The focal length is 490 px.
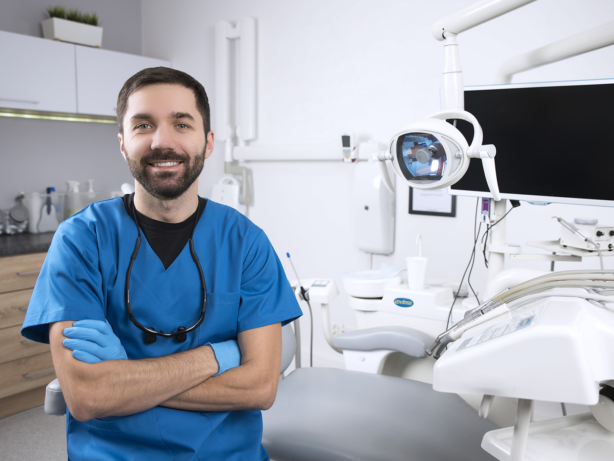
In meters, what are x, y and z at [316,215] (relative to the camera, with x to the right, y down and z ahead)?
(0.06, -0.09, 2.83)

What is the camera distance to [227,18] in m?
3.08

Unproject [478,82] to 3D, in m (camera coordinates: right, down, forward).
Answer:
(0.78, -0.67, 2.20)

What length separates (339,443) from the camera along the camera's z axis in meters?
1.17

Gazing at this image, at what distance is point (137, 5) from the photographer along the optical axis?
3468mm

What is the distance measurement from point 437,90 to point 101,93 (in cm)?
194

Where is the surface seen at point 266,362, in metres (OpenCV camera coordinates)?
(-0.09, 0.30, 1.09)

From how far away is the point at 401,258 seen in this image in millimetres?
2541

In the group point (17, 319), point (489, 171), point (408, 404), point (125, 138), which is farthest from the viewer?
point (17, 319)

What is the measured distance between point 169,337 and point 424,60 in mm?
1860

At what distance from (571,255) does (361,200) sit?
1.24 meters

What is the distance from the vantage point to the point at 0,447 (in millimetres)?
2117

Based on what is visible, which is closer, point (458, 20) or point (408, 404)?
point (458, 20)

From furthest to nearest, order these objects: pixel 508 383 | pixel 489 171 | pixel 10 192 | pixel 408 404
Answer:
1. pixel 10 192
2. pixel 408 404
3. pixel 489 171
4. pixel 508 383

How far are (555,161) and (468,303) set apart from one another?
0.53 m

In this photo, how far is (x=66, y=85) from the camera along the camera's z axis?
2.73 meters

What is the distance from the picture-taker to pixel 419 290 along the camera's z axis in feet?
5.38

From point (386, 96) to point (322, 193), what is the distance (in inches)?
25.2

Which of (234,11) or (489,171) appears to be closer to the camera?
(489,171)

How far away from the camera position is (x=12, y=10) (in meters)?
2.79

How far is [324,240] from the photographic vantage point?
2.82 meters

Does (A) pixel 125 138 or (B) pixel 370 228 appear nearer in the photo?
(A) pixel 125 138

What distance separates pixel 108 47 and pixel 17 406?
7.55 feet
